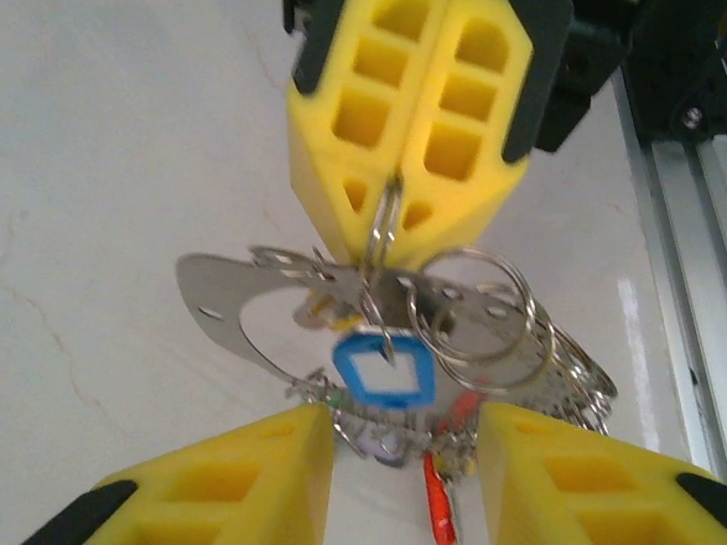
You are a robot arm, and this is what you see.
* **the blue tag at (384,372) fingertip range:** 3 cm
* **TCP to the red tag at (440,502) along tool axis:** 9 cm
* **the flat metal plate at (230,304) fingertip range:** 5 cm
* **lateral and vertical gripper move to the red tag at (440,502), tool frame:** 2 cm right and 15 cm down
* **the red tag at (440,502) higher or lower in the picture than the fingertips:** lower
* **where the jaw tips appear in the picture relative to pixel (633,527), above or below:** above
